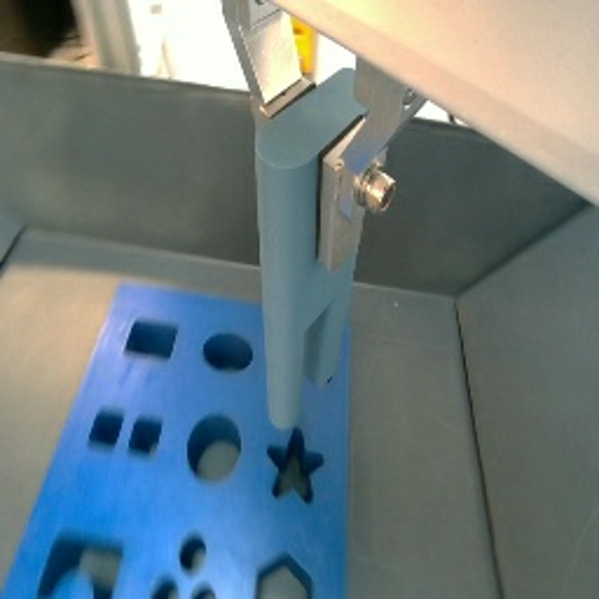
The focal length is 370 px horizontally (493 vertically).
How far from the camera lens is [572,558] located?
0.271 metres

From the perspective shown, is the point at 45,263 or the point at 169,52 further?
the point at 169,52

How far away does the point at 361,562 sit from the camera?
0.999 feet

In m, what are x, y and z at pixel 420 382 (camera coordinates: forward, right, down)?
(0.385, 0.135, 0.066)

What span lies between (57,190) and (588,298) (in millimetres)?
551

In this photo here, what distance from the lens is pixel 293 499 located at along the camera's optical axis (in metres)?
0.276

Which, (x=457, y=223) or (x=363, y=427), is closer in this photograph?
(x=363, y=427)

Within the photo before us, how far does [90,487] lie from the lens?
0.888ft

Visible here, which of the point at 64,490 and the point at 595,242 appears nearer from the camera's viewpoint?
the point at 64,490

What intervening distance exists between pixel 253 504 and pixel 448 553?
0.573ft

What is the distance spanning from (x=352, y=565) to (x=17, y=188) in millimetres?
464

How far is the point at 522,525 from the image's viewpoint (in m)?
0.300

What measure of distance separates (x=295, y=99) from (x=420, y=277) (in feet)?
1.094

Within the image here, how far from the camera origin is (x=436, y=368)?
39.5 cm

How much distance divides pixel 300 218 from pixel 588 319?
32.3cm

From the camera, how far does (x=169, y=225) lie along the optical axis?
42.6 cm

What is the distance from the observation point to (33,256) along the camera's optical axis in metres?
0.427

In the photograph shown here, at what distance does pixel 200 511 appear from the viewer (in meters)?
0.268

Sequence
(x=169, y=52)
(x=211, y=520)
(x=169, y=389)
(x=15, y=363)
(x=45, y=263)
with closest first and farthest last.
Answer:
1. (x=211, y=520)
2. (x=169, y=389)
3. (x=15, y=363)
4. (x=45, y=263)
5. (x=169, y=52)

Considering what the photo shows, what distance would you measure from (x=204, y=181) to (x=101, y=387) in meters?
0.188

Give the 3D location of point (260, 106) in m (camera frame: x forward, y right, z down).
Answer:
(0.133, -0.012, -0.053)

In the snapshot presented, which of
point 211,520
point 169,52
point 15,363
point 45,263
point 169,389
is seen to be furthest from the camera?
point 169,52

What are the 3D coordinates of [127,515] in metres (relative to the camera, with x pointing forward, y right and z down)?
(0.263, -0.120, 0.118)
